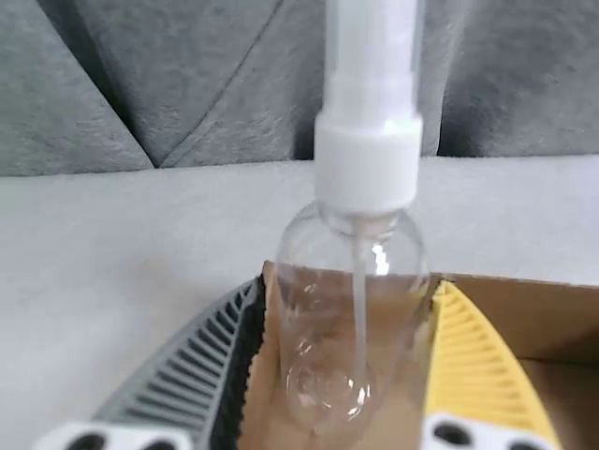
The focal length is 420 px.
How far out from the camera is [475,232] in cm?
23.6

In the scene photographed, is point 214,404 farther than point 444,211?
No

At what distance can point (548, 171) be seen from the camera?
10.93 inches

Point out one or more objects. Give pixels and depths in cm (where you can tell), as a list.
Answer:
- clear bottle (351, 320)
- grey sofa (141, 84): 23.1 cm

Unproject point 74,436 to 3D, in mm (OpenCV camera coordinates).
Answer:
(-38, 36, 71)

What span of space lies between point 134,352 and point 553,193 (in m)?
0.252

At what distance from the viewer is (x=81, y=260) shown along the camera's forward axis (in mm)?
209

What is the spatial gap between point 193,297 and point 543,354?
15.1 cm

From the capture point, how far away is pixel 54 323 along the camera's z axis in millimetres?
182

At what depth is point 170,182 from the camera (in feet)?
0.839

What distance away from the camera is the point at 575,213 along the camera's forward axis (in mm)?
251

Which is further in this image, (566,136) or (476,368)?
(566,136)

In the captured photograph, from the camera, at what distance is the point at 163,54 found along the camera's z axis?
218 millimetres

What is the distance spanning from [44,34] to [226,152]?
0.107 metres

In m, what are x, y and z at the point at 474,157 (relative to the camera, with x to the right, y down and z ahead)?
(0.114, -0.045, 0.278)

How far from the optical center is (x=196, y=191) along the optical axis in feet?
0.821

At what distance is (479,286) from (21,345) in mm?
181
